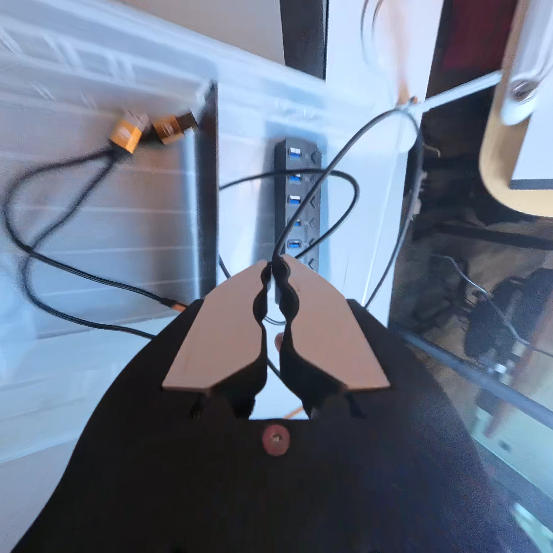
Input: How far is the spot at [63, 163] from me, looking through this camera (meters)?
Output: 0.169
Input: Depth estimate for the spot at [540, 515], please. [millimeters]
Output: 3600
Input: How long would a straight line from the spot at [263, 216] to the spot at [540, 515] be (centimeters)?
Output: 651.3
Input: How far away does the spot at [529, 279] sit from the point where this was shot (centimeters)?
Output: 119.5
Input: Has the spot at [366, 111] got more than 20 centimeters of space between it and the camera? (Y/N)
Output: Y
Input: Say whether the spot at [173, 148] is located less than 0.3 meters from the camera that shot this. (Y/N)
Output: Y
